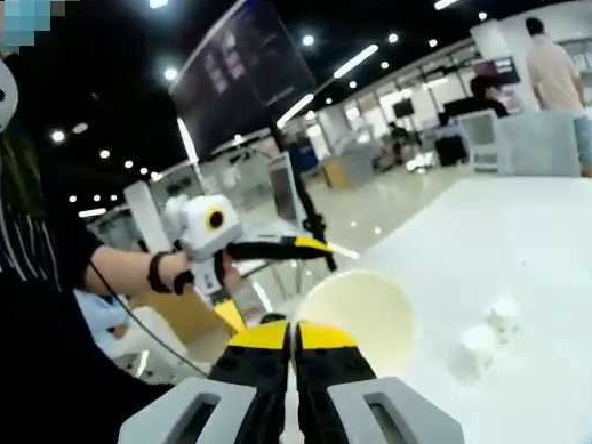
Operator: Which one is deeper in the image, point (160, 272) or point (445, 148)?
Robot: point (445, 148)
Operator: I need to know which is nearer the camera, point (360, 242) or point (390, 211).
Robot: point (360, 242)
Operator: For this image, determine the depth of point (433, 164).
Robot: 14.0 feet
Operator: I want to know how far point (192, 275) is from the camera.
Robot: 0.9 feet
